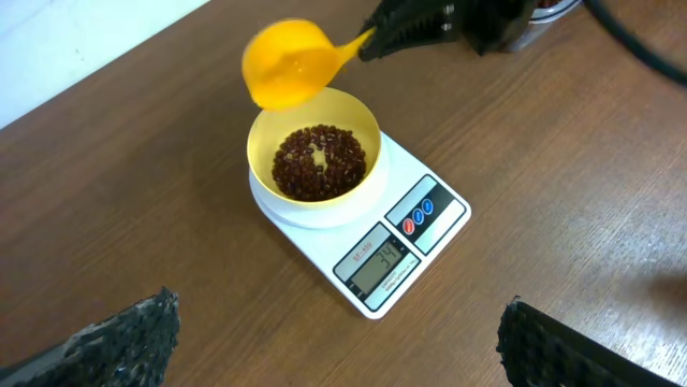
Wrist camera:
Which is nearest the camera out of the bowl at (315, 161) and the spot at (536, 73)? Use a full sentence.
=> Depth-wise, of the bowl at (315, 161) and the spot at (536, 73), the nearer is the bowl at (315, 161).
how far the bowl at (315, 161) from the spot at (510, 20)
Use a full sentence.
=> The actual distance between the bowl at (315, 161) and the spot at (510, 20) is close to 20.1 centimeters.
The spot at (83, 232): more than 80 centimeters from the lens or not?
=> no
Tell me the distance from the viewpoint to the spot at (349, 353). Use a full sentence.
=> In this image, the depth of the spot at (349, 353) is roughly 31.6 centimeters.
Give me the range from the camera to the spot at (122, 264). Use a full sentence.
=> The distance between the lens and the spot at (122, 264) is 35.5 centimeters.
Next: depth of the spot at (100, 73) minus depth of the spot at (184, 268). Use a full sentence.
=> Compared with the spot at (184, 268), the spot at (100, 73) is farther from the lens by 11.1 centimeters.
